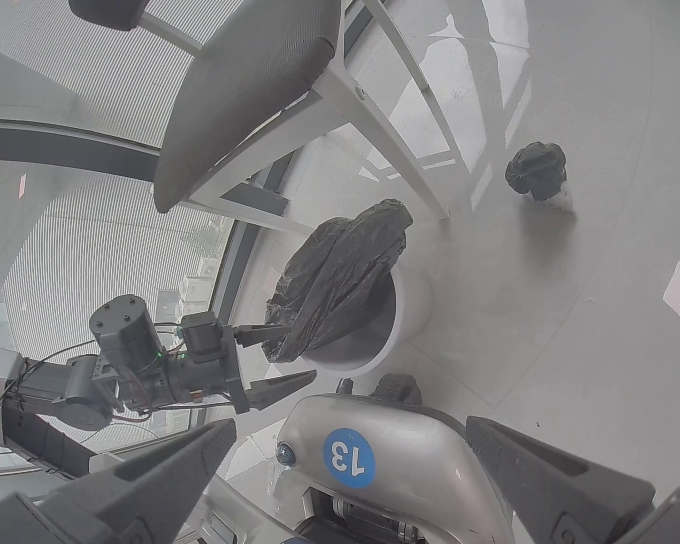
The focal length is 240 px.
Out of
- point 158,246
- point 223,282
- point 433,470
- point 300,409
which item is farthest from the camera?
point 223,282

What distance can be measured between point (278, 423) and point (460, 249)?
832mm

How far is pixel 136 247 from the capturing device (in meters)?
0.68

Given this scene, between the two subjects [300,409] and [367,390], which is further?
[367,390]

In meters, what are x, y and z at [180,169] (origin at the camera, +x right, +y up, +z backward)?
(-0.202, 0.135, -0.270)

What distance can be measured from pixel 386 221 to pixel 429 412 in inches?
11.02

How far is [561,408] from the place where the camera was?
317 mm

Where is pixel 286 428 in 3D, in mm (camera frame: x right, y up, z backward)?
(-102, -290, -394)

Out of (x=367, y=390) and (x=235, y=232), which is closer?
(x=367, y=390)

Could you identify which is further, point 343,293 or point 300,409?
point 300,409

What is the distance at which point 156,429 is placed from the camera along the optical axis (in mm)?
986

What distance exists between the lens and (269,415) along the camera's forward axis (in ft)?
2.66

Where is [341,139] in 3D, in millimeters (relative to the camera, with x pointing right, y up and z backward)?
(3, 393, -682)

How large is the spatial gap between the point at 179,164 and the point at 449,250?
500mm

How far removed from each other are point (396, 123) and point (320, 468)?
2.559 ft

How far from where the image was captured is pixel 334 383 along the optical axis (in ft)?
2.08

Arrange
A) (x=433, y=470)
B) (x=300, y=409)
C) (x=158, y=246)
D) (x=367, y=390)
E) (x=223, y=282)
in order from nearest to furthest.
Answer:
(x=433, y=470) → (x=300, y=409) → (x=367, y=390) → (x=158, y=246) → (x=223, y=282)

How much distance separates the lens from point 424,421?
0.28 meters

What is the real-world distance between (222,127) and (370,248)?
0.22 meters

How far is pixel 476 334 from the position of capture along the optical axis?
443 millimetres

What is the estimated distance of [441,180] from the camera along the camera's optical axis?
0.51 meters

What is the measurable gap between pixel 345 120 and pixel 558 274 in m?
0.45

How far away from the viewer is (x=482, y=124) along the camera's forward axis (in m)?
0.46
